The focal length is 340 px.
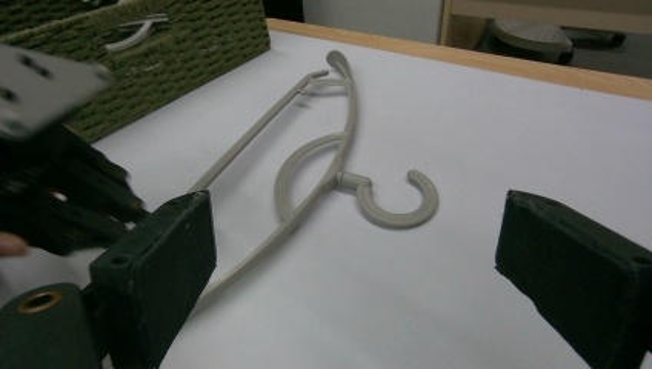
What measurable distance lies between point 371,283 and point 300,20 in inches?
59.97

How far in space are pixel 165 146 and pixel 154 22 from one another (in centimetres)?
16.6

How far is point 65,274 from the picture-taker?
25.3 cm

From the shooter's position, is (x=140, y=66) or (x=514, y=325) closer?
(x=514, y=325)

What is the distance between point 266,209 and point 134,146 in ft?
0.652

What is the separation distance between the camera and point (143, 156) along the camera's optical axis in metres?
0.357

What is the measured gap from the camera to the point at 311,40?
54.0cm

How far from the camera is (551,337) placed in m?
0.184

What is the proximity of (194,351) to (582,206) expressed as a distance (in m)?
0.286

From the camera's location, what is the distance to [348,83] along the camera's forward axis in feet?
1.325

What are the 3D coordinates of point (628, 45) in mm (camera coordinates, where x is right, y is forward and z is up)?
(1483, 1630, 680)

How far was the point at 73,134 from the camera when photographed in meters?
0.202

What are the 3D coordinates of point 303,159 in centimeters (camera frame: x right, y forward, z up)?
(-2.1, 32.3, 2.4)

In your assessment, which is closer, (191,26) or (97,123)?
(97,123)

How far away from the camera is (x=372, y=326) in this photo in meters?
0.200

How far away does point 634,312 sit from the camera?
0.061 meters

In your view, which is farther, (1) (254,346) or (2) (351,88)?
(2) (351,88)
